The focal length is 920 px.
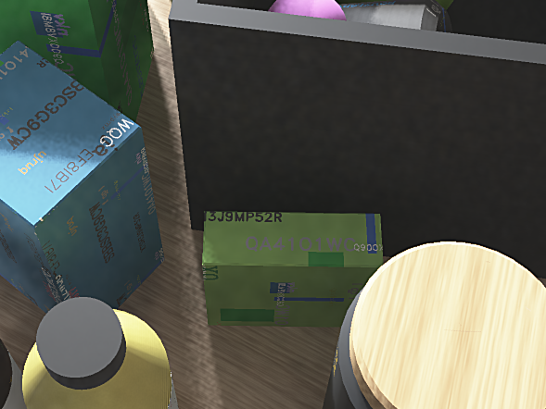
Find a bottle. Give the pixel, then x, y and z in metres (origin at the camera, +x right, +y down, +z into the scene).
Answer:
(97,368), at (-0.060, 0.056, 0.315)

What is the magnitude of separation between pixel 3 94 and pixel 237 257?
122 millimetres

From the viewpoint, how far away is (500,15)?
1.875 feet

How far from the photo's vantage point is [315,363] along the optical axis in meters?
0.460

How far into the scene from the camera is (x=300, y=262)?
408mm

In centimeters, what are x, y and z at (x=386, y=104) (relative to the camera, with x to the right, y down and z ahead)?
(4.6, -4.1, 37.5)

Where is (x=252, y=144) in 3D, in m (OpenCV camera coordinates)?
(-0.009, -0.027, 0.415)

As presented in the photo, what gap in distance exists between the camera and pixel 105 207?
39.3 cm

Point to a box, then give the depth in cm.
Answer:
(286, 266), 40.8 cm

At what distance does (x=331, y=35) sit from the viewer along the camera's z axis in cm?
34.6

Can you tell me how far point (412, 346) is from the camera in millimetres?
309

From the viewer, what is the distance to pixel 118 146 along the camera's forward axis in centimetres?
37.2

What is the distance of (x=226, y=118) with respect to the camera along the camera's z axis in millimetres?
400
